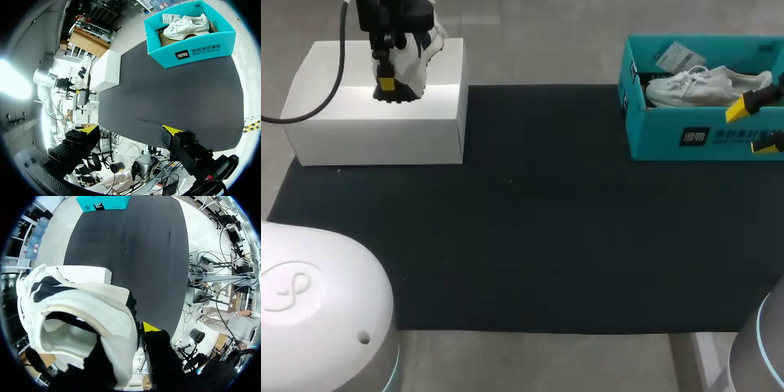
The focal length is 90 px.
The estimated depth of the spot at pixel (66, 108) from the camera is 337.2 centimetres.
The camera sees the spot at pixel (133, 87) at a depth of 57.9 centimetres.
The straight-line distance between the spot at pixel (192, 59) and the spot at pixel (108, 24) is 501.5 centimetres.
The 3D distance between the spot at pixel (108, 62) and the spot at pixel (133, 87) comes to 29.7 centimetres.
